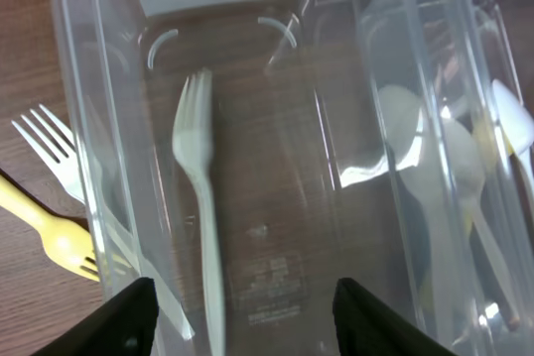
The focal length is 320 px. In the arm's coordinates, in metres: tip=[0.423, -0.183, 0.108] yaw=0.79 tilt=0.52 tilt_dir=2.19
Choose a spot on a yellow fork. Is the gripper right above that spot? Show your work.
Yellow fork: at (15, 202)
Spot straight below the gripper: (230, 241)
Gap right in the image ≈ -0.134 m
Gap up in the image ≈ 0.024 m
Image right, in the arm's axes = (cos(yaw), sin(yaw)) = (cos(0.79), sin(0.79)) = (0.704, 0.710)
Image up, in the arm's axes = (-sin(yaw), cos(yaw)) = (-0.710, 0.704)
Move = gap right * image right + gap up * image up = -0.134 * (0.704, 0.710) + 0.024 * (-0.710, 0.704) = (-0.111, -0.078) m
New position = tip + move = (0.423, -0.183) + (-0.111, -0.078) = (0.312, -0.261) m
Distance to move = sqrt((-0.111)^2 + (-0.078)^2) = 0.136 m
Lined up (within 0.02 m)? 0.136 >= 0.02, so no
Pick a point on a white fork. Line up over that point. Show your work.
White fork: at (51, 149)
Spot straight below the gripper: (230, 241)
Gap right in the image ≈ -0.114 m
Gap up in the image ≈ 0.058 m
Image right, in the arm's axes = (cos(yaw), sin(yaw)) = (cos(0.79), sin(0.79)) = (0.704, 0.710)
Image up, in the arm's axes = (-sin(yaw), cos(yaw)) = (-0.710, 0.704)
Move = gap right * image right + gap up * image up = -0.114 * (0.704, 0.710) + 0.058 * (-0.710, 0.704) = (-0.121, -0.040) m
New position = tip + move = (0.423, -0.183) + (-0.121, -0.040) = (0.302, -0.223) m
Distance to move = sqrt((-0.121)^2 + (-0.040)^2) = 0.127 m
Lined up before the move (within 0.02 m)? 0.127 >= 0.02, so no
